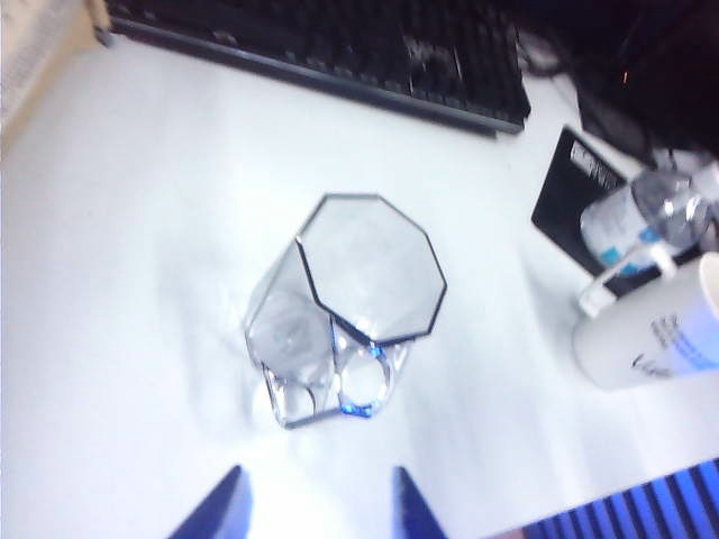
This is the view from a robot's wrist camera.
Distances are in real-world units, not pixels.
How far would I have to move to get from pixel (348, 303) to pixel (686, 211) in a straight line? My estimate is 39.8 centimeters.
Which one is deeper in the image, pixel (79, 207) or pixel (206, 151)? Pixel (206, 151) is further away.
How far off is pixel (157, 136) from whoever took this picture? About 33.5 centimeters from the camera.
